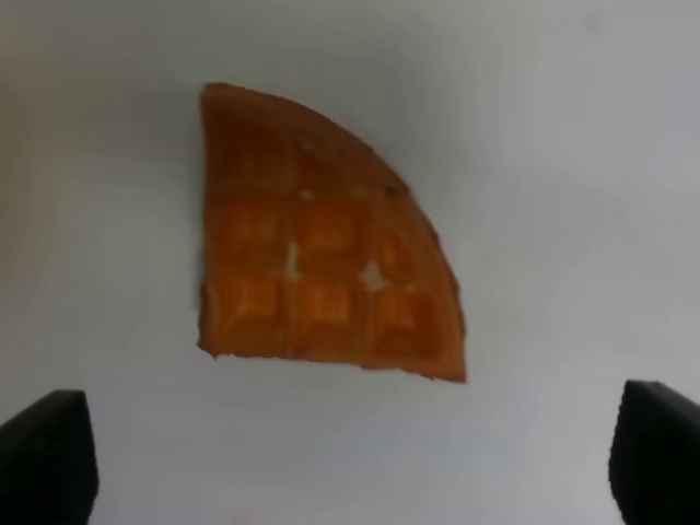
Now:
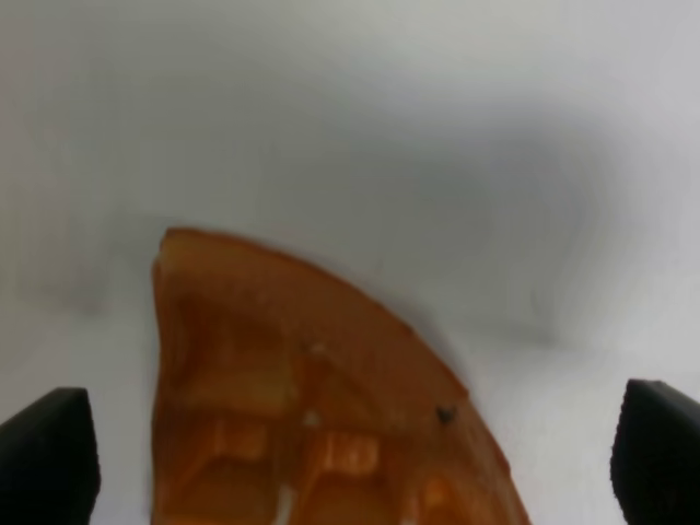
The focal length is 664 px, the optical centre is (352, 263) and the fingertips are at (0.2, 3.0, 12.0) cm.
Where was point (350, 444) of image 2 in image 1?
[332, 211]
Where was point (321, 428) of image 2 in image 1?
[312, 200]
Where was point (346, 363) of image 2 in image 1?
[326, 156]
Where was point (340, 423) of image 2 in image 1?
[325, 196]
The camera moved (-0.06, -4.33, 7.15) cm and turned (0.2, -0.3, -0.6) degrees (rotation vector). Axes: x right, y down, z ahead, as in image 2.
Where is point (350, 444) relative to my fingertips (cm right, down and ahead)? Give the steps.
In image 1: (332, 211)
Lens distortion: small
With the camera's turn undone = (332, 211) rotated by (-0.2, 0.3, 0.6) degrees = (336, 213)
Shift in y = 213 - 444 = -231 px
Pixels from centre = 213 - 263 = -50 px
Depth = (focal length · move down - pixels from centre · move ahead) / shift = (664 · (-4.33) - (-50) · 7.15) / (-231) = (-2875.12 - (-357.5)) / (-231) = -2517.62 / (-231) = 10.9 cm
Right of the camera = (x - centre x) · depth / focal length = (350 - 352) · 10.9 / 664 = 0.0 cm
Down from the camera = (y - centre y) · depth / focal length = (444 - 263) · 10.9 / 664 = 3.0 cm
From the fingertips = (right, down, depth) - fingertips = (0.0, 3.0, 10.9) - (0.2, 3.0, 12.0) = (-0.2, 0.0, -1.1) cm
Between the fingers? yes
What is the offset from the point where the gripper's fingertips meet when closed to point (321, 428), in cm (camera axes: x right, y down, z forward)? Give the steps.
In image 1: (312, 200)
Lens distortion: small
With the camera's turn undone = (312, 200) rotated by (-0.2, 0.3, 0.6) degrees = (316, 202)
Shift in y = 202 - 428 = -226 px
Pixels from centre = 202 - 263 = -61 px
Depth = (focal length · move down - pixels from centre · move ahead) / shift = (664 · (-4.33) - (-61) · 7.15) / (-226) = (-2875.12 - (-436.15)) / (-226) = -2438.97 / (-226) = 10.8 cm
Right of the camera = (x - centre x) · depth / focal length = (321 - 352) · 10.8 / 664 = -0.5 cm
Down from the camera = (y - centre y) · depth / focal length = (428 - 263) · 10.8 / 664 = 2.7 cm
From the fingertips = (right, down, depth) - fingertips = (-0.5, 2.7, 10.8) - (0.2, 3.0, 12.0) = (-0.7, -0.3, -1.2) cm
Between the fingers? yes
